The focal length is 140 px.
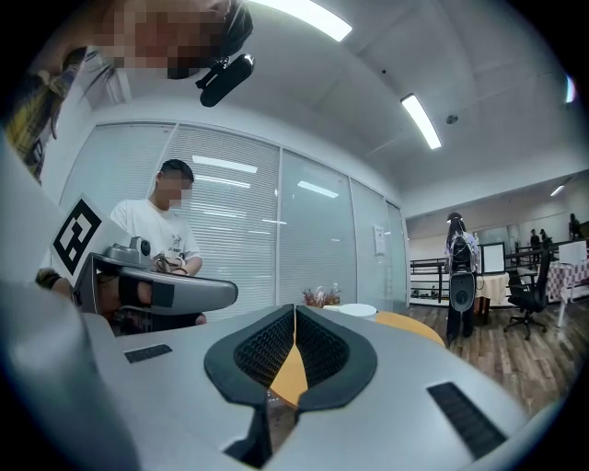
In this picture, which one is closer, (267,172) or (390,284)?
(267,172)

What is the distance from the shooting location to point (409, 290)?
241.4cm

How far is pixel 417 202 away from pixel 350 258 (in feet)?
7.91

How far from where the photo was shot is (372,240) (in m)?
1.89

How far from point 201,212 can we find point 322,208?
3.834ft

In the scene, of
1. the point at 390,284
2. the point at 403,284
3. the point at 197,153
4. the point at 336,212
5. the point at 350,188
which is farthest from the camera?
the point at 403,284

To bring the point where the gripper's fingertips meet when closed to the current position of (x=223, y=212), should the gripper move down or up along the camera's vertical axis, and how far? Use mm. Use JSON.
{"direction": "up", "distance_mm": 237}

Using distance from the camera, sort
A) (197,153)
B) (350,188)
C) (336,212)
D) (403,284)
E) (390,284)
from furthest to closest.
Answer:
(403,284)
(390,284)
(350,188)
(336,212)
(197,153)

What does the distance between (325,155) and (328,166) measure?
185 millimetres

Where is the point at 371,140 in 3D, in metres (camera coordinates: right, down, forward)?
(1.532, -1.926, 2.279)

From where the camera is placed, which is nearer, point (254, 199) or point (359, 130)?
point (254, 199)

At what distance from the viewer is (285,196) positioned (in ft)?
4.26

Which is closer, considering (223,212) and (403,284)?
(223,212)

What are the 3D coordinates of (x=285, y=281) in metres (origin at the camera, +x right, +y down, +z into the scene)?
(-0.084, 0.397, 1.173)

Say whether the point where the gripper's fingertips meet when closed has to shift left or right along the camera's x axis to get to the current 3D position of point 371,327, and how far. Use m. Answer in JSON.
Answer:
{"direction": "right", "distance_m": 0.056}

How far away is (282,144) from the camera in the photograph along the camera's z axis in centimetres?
135.1

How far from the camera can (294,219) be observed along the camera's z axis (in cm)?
130.3

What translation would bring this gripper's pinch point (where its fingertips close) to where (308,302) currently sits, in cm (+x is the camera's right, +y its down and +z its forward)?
(8.3, 32.7, 63.8)

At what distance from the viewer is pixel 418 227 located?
397.4 centimetres

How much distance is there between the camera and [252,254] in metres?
1.08

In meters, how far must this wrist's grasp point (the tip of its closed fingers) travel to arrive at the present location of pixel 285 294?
1.14

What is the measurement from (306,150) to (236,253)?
140.9 centimetres

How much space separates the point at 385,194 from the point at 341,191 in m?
1.30

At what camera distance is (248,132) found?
121.1cm

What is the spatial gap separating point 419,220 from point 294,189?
4.96 meters

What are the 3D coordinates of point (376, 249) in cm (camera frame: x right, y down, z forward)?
(122.9, 21.6, 191.9)

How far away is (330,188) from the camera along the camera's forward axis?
1.62m
